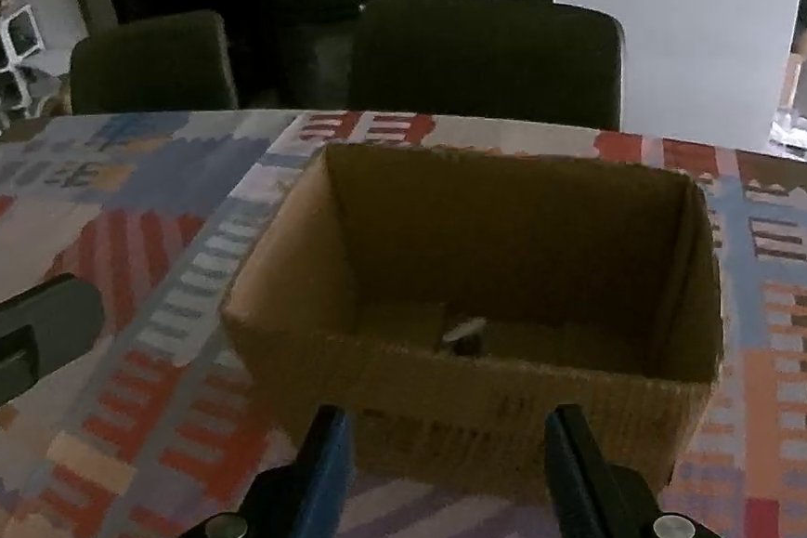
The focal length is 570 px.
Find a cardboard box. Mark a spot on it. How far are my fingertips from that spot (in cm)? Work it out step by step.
Where the fingertips would meet: pixel (453, 424), depth ≈ 12.9 cm
Cardboard box: pixel (587, 266), depth ≈ 37.0 cm
Ahead = object depth - fingertip depth = 37.0 - 12.9 = 24.1 cm
Right of the fingertips ≈ 9.0 cm
Down from the fingertips ≈ -3.7 cm
Total distance = √(ahead² + right² + down²) = √(24.1² + 9.0² + (-3.7)²) = 26.0 cm
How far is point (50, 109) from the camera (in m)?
1.625
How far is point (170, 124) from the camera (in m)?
0.753
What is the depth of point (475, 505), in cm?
33.6
